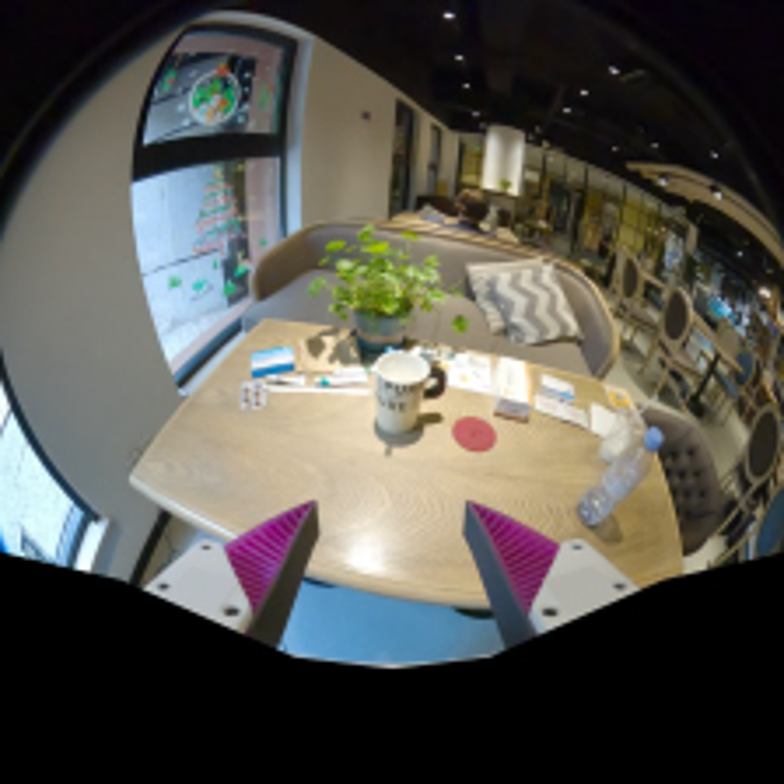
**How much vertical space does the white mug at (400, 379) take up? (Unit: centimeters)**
13.1 centimetres

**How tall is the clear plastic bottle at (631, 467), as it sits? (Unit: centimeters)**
17.5 centimetres

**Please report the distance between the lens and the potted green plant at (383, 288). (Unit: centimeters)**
64.3 centimetres

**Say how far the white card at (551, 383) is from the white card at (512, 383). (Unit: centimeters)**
15.1 centimetres

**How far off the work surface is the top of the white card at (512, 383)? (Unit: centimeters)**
5.2 centimetres

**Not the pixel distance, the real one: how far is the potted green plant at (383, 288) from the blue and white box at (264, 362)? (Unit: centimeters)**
32.1 centimetres

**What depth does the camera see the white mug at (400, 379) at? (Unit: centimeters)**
55.8 centimetres

